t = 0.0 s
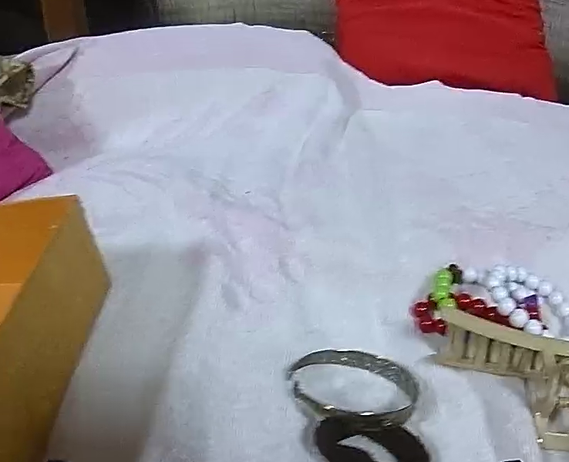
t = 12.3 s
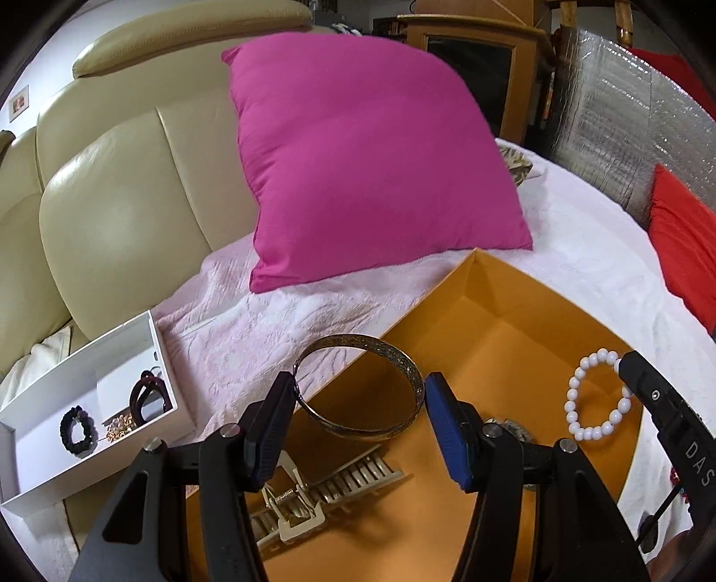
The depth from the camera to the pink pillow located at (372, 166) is 229 mm.
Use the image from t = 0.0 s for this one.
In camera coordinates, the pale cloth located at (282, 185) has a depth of 368 mm.
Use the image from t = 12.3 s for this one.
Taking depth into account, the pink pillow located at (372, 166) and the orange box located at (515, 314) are 192 mm apart.
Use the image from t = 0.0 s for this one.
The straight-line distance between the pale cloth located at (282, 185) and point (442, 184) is 127 mm.
